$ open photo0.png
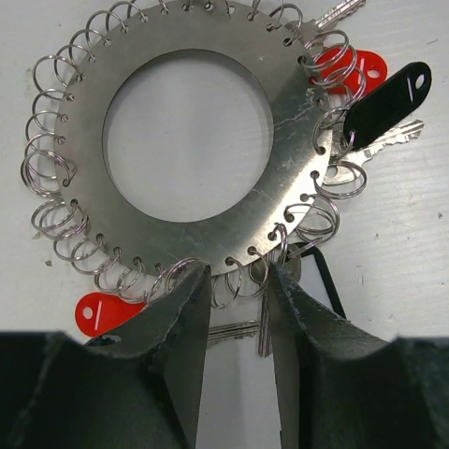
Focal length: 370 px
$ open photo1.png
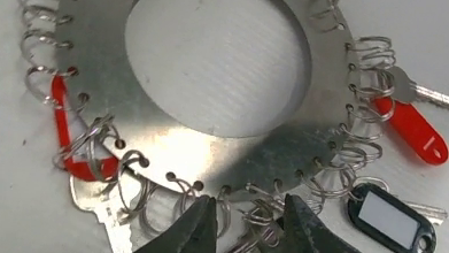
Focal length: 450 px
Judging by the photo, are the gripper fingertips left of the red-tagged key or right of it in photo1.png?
left
